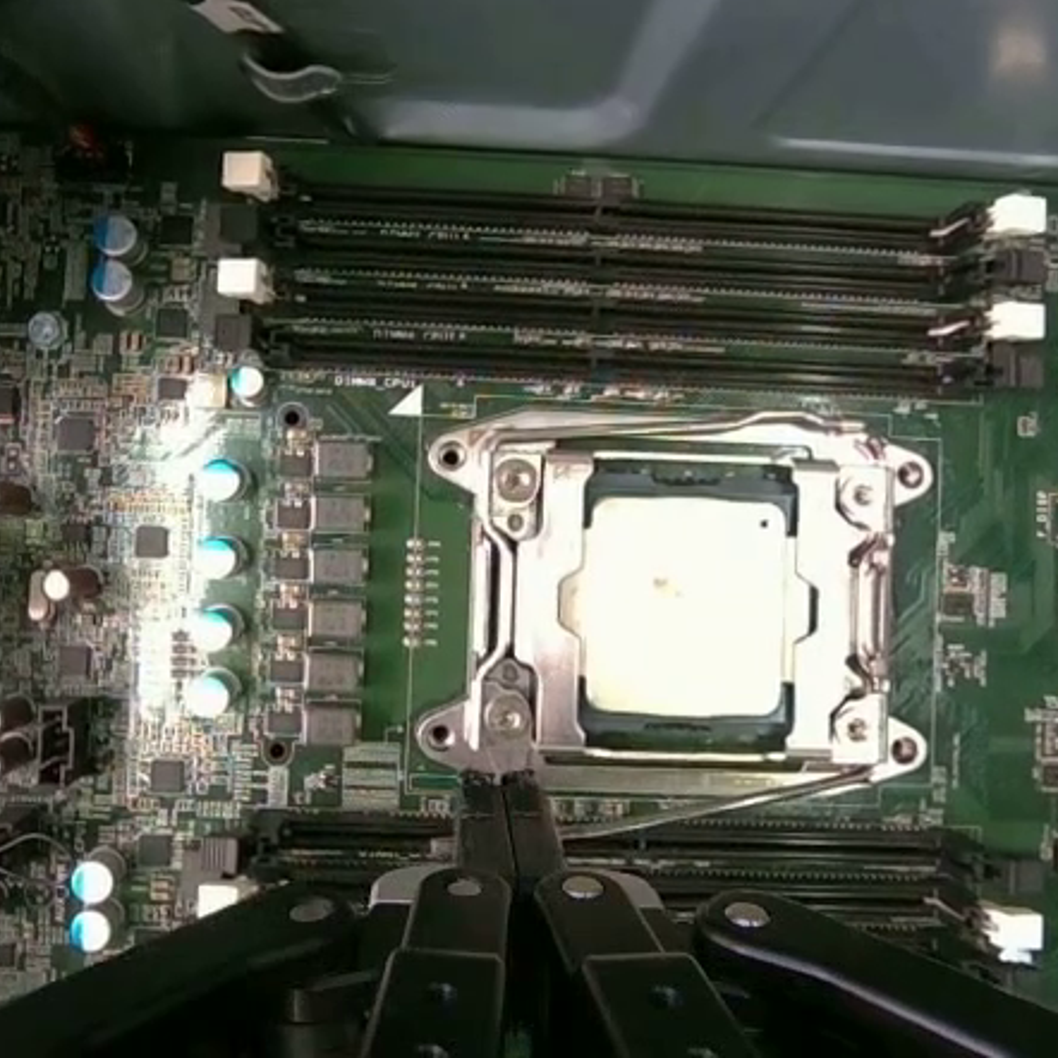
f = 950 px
### The cpu doesn't move. Which way, right or left, does the metal-framed socket need to travel in the image to reach it?
left

### Is a gripper opening of 2 cm too small to fit around the cpu? (yes/no)
Yes

